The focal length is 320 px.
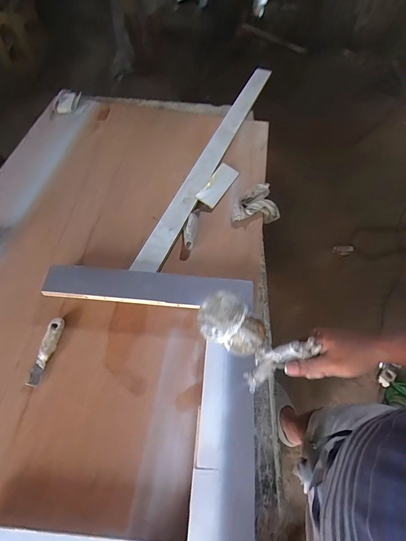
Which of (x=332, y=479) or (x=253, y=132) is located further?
(x=253, y=132)

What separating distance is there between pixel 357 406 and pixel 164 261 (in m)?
0.543

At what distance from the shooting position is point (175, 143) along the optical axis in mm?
1061

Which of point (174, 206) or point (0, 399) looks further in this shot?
point (174, 206)

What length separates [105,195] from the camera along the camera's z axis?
0.963m

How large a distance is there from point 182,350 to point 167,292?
0.135 meters

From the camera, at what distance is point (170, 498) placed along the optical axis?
0.572 m

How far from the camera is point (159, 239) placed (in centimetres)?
88.0

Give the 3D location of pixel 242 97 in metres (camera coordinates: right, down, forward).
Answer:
(0.148, -0.644, 1.204)

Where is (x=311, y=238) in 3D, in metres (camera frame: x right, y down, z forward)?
(0.605, -0.176, 1.805)

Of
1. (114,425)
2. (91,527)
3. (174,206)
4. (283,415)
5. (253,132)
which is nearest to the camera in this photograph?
(91,527)

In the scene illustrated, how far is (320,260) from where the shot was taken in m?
1.786

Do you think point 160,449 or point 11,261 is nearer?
point 160,449

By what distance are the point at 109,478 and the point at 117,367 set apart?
206 millimetres

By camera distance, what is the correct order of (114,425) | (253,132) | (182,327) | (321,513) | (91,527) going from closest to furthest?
(321,513) < (91,527) < (114,425) < (182,327) < (253,132)

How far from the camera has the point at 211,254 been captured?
0.879 metres

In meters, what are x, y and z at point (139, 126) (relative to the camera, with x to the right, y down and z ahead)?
(-0.220, -0.499, 1.121)

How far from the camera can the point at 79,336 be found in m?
0.741

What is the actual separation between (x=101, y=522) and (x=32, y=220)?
0.728 meters

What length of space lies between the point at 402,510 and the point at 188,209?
79.8 centimetres

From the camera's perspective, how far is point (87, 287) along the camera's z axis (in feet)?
2.448

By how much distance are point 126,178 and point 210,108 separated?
1.497ft

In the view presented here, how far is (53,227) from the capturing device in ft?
2.959
